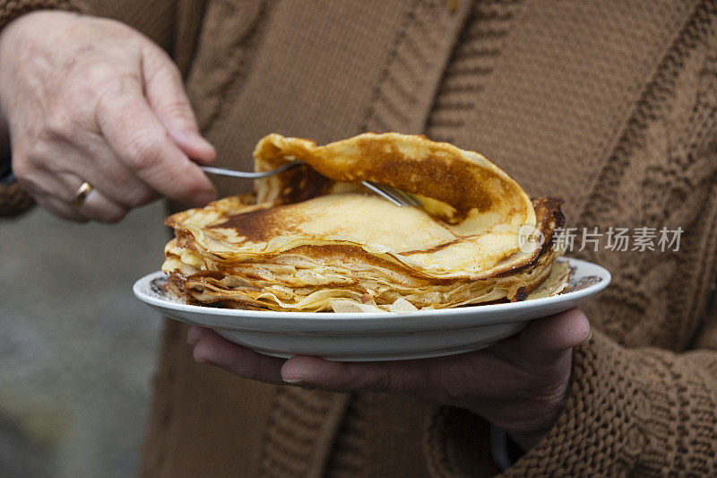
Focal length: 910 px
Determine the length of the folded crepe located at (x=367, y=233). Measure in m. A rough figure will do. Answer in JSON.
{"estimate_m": 0.20}
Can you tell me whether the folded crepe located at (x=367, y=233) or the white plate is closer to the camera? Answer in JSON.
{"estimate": "white plate"}
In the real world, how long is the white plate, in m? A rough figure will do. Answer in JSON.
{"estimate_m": 0.21}
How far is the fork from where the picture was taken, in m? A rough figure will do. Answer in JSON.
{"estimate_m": 0.49}
